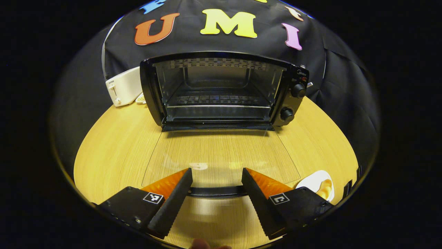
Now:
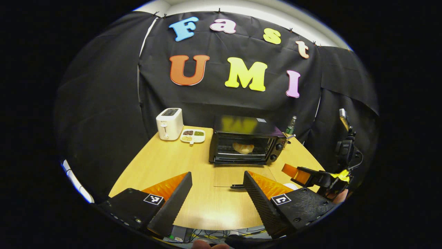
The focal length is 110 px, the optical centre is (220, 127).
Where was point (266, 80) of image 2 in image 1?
[257, 28]
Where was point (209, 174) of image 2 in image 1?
[155, 152]
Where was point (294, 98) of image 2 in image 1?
[296, 51]
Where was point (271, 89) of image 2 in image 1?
[265, 37]
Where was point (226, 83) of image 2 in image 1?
[202, 31]
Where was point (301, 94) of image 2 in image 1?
[304, 48]
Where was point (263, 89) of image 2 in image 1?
[254, 35]
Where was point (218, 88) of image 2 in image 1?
[192, 38]
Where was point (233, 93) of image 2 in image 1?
[212, 41]
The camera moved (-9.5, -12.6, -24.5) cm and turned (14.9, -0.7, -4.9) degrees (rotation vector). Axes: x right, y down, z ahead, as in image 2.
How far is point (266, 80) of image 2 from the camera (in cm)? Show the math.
In image 1: (257, 28)
Lens distortion: too large to triangulate
Depth: about 77.1 cm
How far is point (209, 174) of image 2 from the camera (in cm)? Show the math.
In image 1: (155, 152)
Lens distortion: too large to triangulate
Depth: about 42.8 cm
